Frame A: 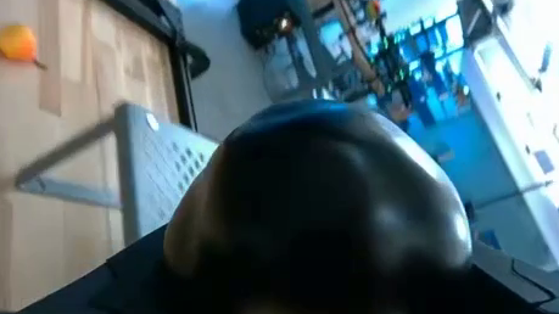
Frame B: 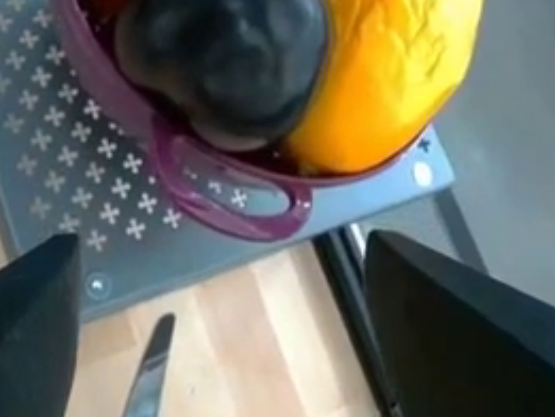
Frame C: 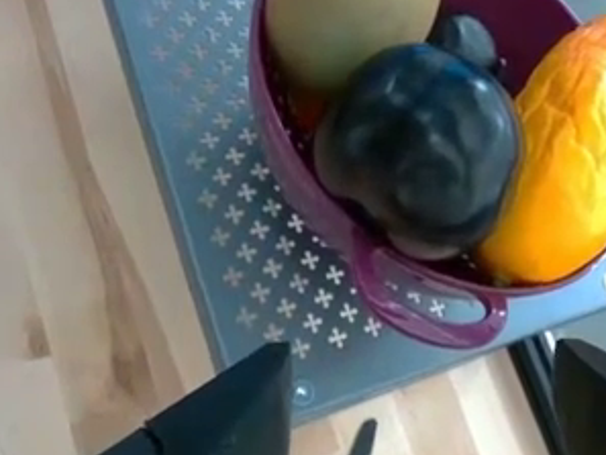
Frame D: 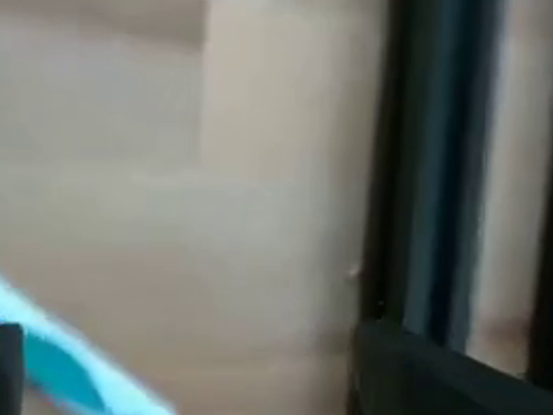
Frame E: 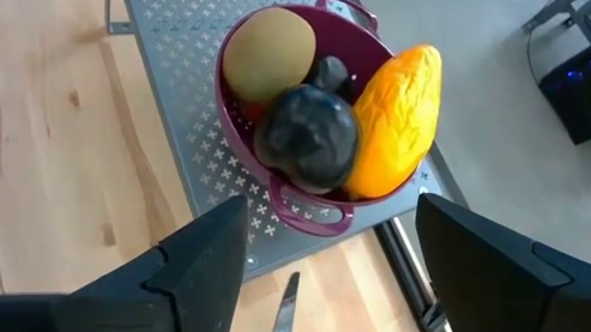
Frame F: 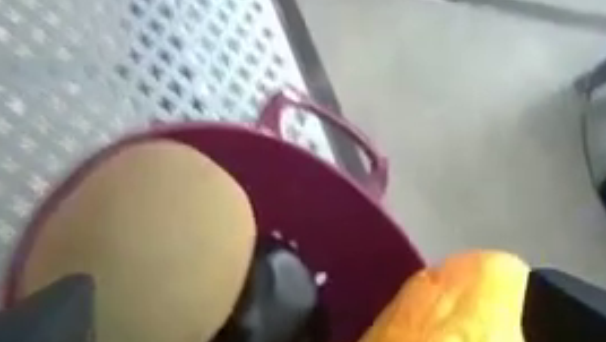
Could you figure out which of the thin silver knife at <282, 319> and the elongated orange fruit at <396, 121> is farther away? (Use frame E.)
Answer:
The thin silver knife is further.
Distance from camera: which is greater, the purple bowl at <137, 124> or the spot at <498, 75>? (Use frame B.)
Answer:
The spot at <498, 75> is further away.
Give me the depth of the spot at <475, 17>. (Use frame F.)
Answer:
It's 2.65m away.
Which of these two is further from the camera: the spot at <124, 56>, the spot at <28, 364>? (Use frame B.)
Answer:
That's the spot at <124, 56>.
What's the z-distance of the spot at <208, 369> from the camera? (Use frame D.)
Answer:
It's roughly 0.18m from the lens.
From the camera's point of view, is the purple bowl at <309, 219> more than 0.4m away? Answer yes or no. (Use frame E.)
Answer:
No.
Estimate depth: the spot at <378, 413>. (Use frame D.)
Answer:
It's 0.10m away.
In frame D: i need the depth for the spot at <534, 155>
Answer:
Estimated at 0.21m.
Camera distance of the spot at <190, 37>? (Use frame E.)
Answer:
Roughly 0.31m.
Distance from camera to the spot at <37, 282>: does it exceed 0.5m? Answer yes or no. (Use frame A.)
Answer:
No.
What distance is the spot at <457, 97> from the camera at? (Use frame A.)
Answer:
4.06m or so.
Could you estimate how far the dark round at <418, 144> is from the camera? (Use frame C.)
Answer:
The depth is 0.16m.
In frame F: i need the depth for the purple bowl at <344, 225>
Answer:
Close to 0.25m.
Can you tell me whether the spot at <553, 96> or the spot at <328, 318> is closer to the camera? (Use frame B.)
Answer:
The nearer one is the spot at <328, 318>.
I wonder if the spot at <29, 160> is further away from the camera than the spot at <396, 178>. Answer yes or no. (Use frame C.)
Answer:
Yes.
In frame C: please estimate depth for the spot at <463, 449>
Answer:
Maybe 0.40m.
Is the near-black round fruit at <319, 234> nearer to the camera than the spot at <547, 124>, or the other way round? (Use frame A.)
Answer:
The near-black round fruit at <319, 234> is closer to the camera.
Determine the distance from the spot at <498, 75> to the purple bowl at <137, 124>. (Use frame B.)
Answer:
Somewhere around 2.05m.
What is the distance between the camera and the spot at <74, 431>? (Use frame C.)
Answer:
About 0.33m.
